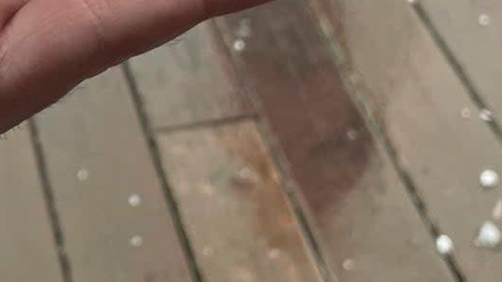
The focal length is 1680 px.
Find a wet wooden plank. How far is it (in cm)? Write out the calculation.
Pixel: (189, 81)
Endpoints: (131, 71), (250, 100)
Size in the image = sqrt((250 - 131)^2 + (100 - 71)^2) = 122 px
Real size: about 10.0 cm
Distance = focal length * real size / size in the image = 1680 * 10.0 / 122 = 137.7 cm
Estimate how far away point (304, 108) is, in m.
1.364
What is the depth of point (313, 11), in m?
1.445
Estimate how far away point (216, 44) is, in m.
1.420
